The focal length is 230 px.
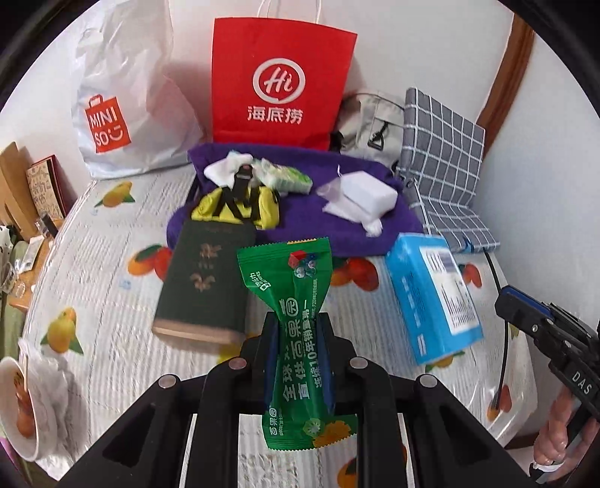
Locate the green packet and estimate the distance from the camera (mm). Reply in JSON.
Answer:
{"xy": [298, 338], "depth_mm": 111}

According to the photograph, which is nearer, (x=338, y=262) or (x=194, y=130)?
(x=338, y=262)

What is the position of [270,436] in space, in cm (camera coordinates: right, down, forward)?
(-1.4, 9.5, 9.8)

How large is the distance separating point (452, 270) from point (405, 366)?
0.135 meters

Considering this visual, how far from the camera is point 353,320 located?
0.254 m

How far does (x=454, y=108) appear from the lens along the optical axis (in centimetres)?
42.1

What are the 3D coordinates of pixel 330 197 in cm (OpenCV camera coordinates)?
(5.4, -10.0, 35.2)

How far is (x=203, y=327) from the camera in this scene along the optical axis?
0.160 metres

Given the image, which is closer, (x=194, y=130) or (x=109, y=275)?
(x=109, y=275)

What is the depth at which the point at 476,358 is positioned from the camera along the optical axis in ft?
0.789

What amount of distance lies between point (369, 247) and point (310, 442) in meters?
0.240

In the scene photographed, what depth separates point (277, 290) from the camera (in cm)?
12.2

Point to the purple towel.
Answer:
[319, 229]

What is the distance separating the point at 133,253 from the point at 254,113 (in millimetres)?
296

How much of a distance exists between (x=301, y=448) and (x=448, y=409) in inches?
3.24

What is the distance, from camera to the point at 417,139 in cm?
32.7

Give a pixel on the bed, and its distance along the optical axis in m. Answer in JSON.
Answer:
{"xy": [113, 357], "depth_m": 0.172}

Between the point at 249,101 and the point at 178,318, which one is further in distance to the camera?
the point at 249,101

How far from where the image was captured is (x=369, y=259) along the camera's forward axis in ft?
1.011

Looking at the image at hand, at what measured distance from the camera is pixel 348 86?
395 millimetres
